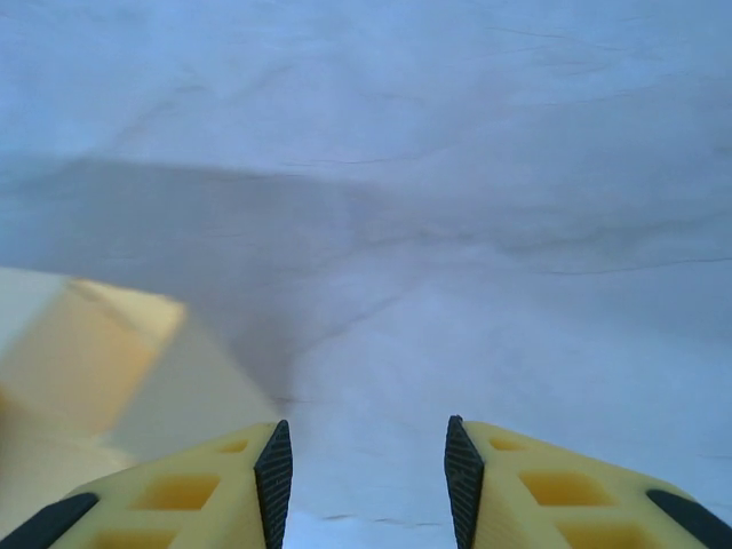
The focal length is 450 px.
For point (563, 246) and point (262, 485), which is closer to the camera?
point (262, 485)

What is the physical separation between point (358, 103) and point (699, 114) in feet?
0.481

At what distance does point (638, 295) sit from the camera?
0.175m

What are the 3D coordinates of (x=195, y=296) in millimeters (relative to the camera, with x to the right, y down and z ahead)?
(-87, 11, 237)

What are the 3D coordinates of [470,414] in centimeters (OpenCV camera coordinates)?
(4.6, 5.8, 18.7)

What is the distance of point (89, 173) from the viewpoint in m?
0.274

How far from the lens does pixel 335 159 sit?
224 millimetres

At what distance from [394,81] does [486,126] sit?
0.053m

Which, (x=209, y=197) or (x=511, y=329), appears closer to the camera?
(x=511, y=329)

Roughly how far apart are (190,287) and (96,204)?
8.9cm

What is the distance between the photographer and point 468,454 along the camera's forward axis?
0.075 meters

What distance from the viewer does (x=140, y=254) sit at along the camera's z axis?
25.2 cm

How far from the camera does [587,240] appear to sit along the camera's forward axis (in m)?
0.184

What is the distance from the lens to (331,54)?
0.235m

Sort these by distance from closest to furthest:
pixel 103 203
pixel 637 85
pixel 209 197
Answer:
pixel 637 85
pixel 209 197
pixel 103 203

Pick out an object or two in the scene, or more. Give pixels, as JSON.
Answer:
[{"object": "box", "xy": [104, 344]}]

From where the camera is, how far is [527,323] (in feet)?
0.609

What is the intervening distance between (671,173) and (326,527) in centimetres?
20.7
